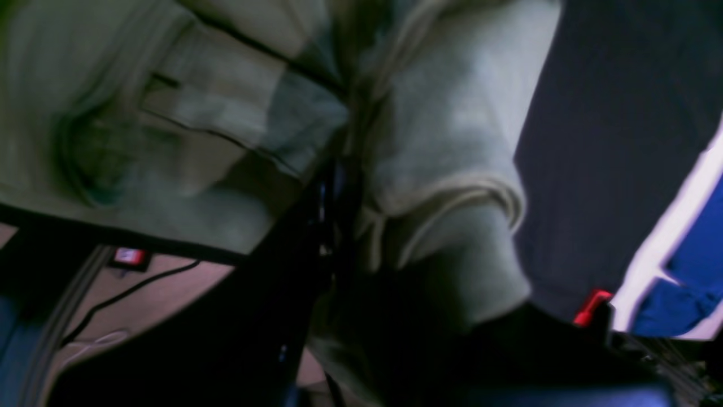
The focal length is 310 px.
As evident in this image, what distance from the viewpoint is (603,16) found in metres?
0.230

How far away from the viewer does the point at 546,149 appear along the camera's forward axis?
26.6cm

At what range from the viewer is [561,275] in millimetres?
364

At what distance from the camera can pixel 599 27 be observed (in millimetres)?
232

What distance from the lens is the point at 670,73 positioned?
283mm

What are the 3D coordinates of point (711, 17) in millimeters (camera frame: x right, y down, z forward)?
(303, -162, 260)

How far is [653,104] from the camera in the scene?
29.6 cm

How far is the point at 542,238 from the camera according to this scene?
319 millimetres

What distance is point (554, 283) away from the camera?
36.6cm

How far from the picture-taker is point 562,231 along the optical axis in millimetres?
327

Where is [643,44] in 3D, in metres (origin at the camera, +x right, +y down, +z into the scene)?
(0.237, -0.135, 0.257)

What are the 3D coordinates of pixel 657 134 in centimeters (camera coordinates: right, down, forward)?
(30.6, -7.2, 31.7)
